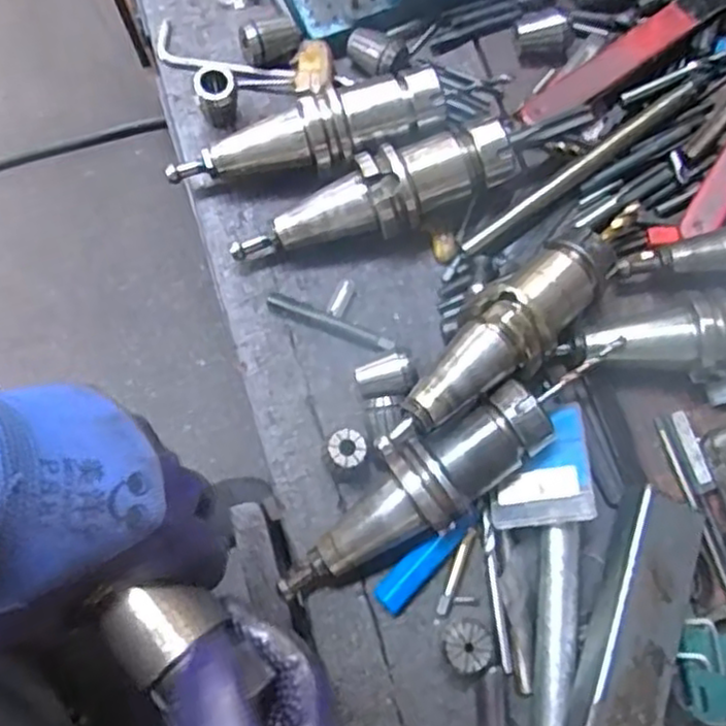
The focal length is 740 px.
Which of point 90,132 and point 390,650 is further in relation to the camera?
point 90,132

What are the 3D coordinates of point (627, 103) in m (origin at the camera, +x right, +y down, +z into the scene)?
(0.195, -0.191, 0.546)

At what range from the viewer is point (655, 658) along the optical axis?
16.92 inches

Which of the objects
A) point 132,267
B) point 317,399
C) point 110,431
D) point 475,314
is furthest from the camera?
point 132,267

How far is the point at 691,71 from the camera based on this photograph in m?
0.549

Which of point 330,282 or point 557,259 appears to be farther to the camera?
point 330,282

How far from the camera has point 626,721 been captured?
417 millimetres

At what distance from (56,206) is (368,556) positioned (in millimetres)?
1135

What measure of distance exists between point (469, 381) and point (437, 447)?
0.150 ft

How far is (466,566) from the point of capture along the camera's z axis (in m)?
0.487

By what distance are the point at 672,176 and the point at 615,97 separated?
7.2 centimetres

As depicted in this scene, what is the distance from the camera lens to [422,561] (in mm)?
471

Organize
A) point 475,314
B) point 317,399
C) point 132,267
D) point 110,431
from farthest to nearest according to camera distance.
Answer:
point 132,267 → point 317,399 → point 475,314 → point 110,431

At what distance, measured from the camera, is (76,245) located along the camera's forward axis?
4.432 feet

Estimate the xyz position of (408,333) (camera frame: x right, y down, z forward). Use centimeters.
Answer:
(3.3, -2.1, 52.5)

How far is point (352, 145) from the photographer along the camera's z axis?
1.665ft

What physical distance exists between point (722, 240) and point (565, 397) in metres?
0.150

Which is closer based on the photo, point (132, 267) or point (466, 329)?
point (466, 329)

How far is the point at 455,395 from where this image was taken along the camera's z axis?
1.450 ft

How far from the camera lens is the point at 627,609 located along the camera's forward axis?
17.04 inches

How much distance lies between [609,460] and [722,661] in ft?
0.448

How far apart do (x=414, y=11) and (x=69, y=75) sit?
1070 millimetres

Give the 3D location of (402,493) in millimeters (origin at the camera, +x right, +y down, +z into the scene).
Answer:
(24, 80, 456)
